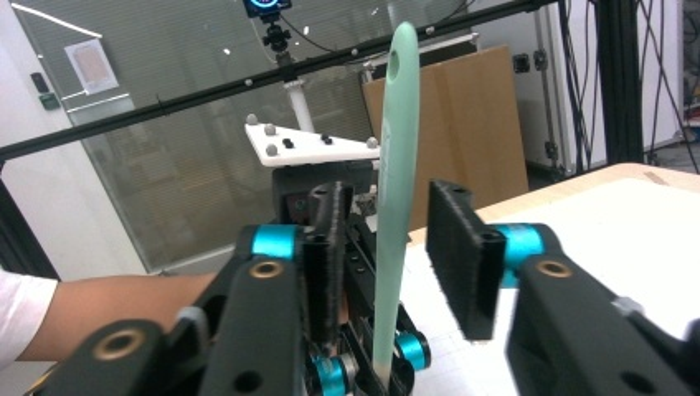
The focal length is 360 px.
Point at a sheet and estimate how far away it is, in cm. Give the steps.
Position in the image: (89, 66)
Edge pixels: (76, 73), (106, 59)
Apparent span = sqrt((106 - 76)^2 + (73 - 59)^2) = 33 px
Real span ≈ 20.2 cm
Distance = focal length * real span / apparent span = 360 * 20.2 / 33 = 220.4 cm
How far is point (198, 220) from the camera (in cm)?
252.4
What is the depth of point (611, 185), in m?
0.555
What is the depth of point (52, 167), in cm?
228.7
